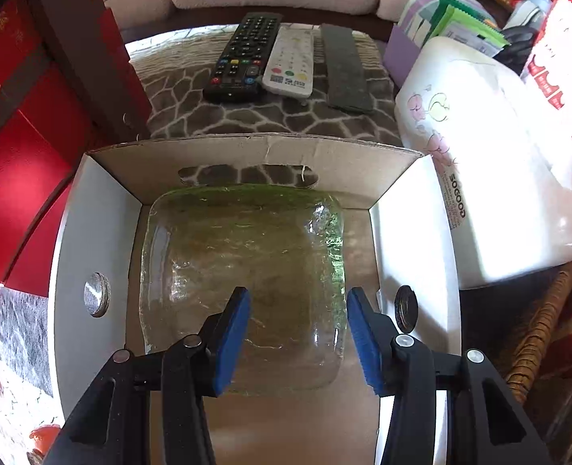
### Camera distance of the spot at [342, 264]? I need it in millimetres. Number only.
135

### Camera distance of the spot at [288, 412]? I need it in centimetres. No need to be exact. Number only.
12

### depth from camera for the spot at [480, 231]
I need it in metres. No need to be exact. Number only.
0.10

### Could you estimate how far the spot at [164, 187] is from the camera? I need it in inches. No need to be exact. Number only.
5

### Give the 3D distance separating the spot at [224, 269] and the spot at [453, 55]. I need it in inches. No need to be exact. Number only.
8

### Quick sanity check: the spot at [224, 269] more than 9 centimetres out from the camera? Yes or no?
Yes

